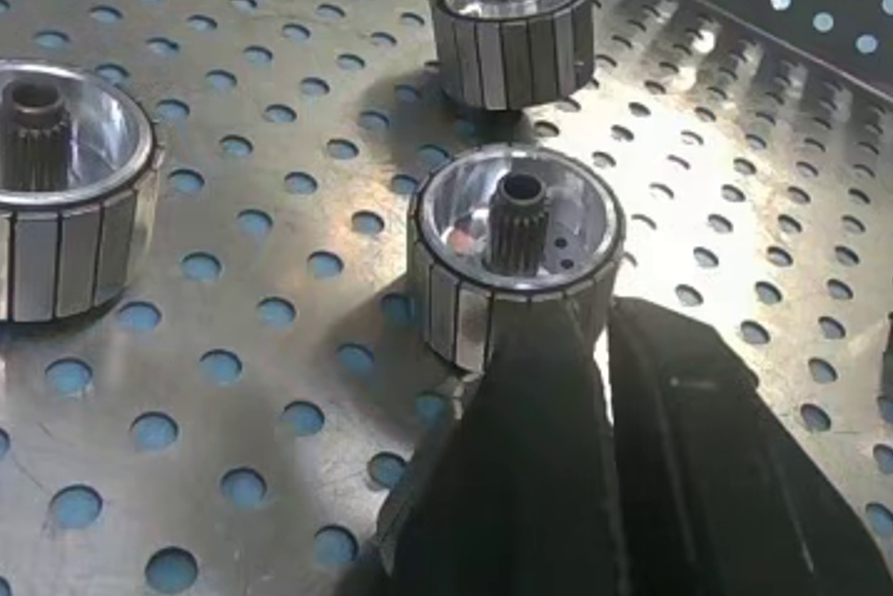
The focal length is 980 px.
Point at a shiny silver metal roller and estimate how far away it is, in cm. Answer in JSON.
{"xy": [512, 26], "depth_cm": 20.7}
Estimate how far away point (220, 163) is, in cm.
18.2
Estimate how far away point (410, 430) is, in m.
0.15
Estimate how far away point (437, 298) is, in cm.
15.8
